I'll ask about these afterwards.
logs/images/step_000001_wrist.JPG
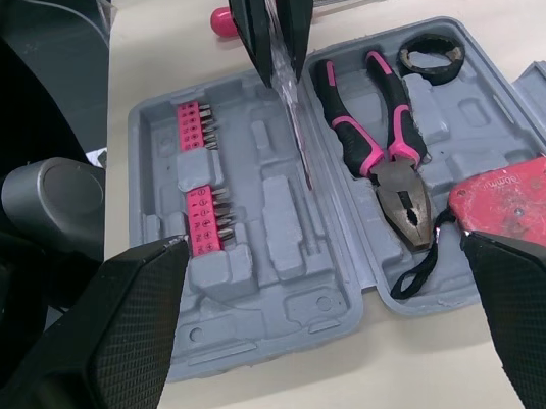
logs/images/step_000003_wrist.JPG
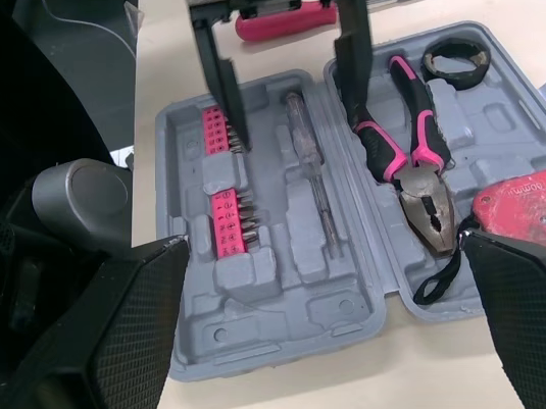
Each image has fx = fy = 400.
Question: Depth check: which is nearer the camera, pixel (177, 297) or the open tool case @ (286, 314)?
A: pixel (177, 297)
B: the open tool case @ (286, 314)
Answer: A

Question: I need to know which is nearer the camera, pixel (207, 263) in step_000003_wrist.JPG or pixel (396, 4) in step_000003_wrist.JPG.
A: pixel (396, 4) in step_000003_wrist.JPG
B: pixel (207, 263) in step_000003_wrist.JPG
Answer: B

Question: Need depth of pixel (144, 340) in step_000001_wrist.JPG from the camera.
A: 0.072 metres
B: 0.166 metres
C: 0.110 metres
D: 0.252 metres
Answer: A

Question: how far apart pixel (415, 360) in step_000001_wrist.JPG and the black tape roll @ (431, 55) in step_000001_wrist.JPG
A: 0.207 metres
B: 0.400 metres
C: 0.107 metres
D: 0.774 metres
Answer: A

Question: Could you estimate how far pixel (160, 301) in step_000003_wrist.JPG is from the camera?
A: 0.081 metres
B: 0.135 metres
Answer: A

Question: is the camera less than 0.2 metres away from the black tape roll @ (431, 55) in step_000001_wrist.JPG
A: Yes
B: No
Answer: B

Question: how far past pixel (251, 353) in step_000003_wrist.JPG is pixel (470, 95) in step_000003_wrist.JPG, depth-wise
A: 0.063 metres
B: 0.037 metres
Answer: A

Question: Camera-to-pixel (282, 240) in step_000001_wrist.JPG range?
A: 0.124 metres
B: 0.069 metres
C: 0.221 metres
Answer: C

